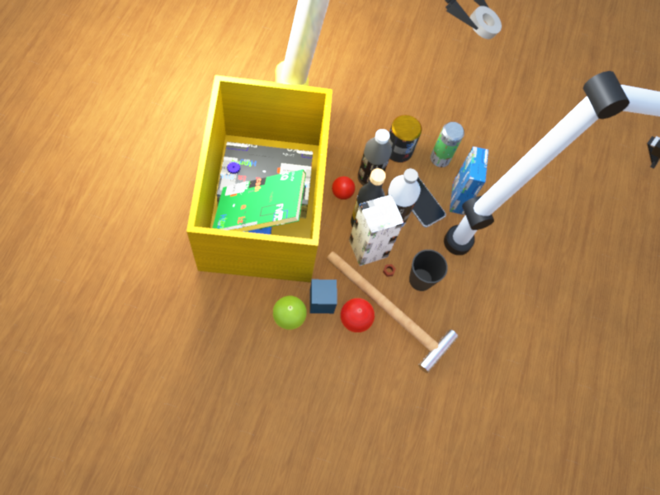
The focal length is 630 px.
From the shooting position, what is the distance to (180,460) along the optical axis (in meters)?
1.275

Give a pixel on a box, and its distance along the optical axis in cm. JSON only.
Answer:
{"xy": [375, 229], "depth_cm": 130.2}

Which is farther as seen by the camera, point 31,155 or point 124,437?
point 31,155

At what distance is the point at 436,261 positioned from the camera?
4.699 ft

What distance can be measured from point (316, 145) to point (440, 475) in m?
0.830

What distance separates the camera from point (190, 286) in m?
1.420

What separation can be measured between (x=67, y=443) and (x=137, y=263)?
404 mm

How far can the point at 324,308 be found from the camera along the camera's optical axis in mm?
1385

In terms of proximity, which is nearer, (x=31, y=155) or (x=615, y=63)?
(x=31, y=155)

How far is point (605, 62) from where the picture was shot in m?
1.791

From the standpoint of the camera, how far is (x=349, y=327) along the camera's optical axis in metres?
1.371

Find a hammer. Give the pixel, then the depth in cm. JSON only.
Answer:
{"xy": [398, 315], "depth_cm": 141.2}

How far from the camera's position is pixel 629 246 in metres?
1.565

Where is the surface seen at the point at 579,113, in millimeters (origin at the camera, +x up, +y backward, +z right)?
(226, -1057, 420)

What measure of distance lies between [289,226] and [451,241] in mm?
387

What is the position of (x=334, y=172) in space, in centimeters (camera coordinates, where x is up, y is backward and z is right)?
(18.9, -156.9, 1.1)

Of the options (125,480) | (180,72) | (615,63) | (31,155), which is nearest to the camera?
(125,480)

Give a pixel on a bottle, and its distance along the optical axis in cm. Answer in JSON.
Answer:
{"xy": [374, 156], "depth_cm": 143.3}

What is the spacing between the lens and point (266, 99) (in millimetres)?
1430

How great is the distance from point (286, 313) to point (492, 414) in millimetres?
502
